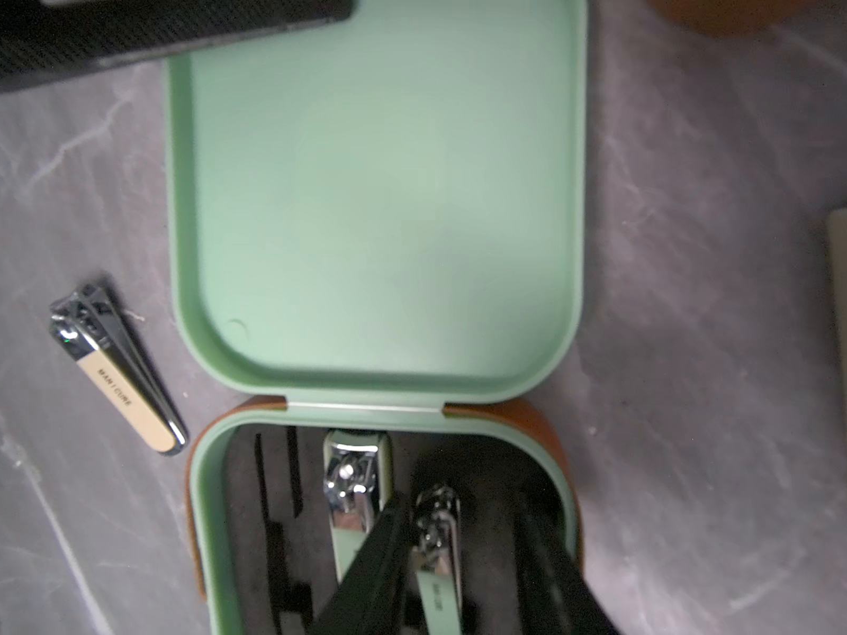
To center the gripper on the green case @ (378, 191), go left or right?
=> It's left for the green case @ (378, 191).
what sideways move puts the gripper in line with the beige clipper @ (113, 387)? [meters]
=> Around 0.106 metres left.
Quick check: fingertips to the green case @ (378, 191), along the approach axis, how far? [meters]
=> 0.036 metres or so.
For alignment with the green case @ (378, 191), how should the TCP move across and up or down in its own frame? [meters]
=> The gripper should go 0.017 metres left and 0.073 metres up.
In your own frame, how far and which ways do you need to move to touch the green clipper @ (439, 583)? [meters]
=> 0.001 metres left, 0.025 metres down and 0.002 metres back.
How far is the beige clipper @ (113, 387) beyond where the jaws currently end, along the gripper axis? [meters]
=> 0.029 metres ahead.
